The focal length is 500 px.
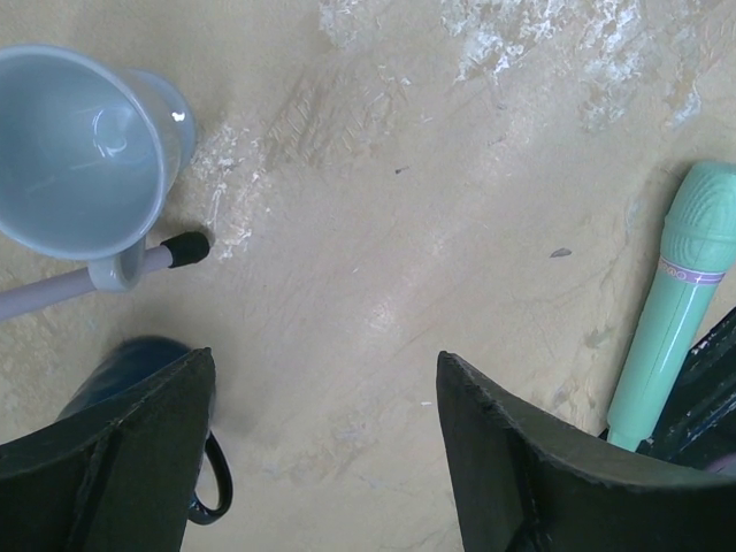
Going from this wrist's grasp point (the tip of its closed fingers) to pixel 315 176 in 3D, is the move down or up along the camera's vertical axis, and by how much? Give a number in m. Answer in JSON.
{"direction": "up", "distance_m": 0.086}

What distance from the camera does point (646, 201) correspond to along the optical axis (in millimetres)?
327

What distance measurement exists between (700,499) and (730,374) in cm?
42.9

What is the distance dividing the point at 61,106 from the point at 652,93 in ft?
1.06

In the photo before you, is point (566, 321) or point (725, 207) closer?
point (725, 207)

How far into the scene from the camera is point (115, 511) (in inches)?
3.24

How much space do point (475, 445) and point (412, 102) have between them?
23.0 centimetres

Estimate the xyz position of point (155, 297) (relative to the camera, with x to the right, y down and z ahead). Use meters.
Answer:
(-0.142, 0.014, 0.324)

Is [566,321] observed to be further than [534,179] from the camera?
Yes

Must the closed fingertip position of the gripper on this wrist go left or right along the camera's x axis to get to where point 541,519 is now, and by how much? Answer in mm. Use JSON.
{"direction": "right", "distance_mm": 38}

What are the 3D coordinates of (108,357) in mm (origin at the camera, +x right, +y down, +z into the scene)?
(-176, 55, 327)

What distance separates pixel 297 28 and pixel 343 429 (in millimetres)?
279

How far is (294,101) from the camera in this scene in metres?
0.28

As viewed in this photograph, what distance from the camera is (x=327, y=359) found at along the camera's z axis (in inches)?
13.96

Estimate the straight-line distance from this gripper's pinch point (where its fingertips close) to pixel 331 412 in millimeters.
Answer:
239

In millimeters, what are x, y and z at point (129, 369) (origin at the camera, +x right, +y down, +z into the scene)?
(-147, 57, 296)

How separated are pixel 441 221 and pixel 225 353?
0.572ft

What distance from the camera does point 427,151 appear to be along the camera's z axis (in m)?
0.30

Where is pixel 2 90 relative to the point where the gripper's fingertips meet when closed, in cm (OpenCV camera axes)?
(-13.5, -10.1, 4.6)

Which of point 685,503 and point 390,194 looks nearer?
point 685,503

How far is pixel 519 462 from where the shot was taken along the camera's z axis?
0.259ft

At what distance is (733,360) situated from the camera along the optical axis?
38.2 centimetres

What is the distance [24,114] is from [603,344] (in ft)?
1.25

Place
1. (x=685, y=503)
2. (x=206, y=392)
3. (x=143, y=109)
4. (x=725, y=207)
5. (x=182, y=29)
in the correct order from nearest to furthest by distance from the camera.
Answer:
1. (x=685, y=503)
2. (x=206, y=392)
3. (x=143, y=109)
4. (x=182, y=29)
5. (x=725, y=207)

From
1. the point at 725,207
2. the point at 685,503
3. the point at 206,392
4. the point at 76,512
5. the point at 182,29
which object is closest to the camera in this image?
the point at 685,503

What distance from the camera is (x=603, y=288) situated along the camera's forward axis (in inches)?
13.79

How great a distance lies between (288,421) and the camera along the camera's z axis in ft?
1.23
